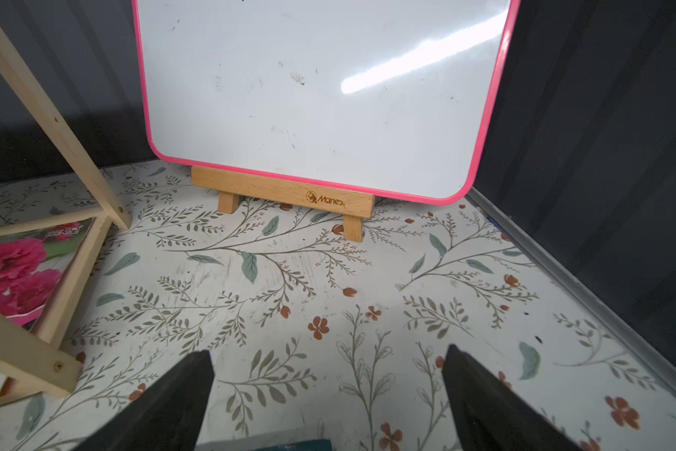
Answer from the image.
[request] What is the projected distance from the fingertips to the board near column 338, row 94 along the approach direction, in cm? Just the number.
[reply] 19.4
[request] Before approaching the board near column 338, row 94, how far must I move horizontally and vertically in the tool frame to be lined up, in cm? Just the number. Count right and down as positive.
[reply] [0.5, -8.1]
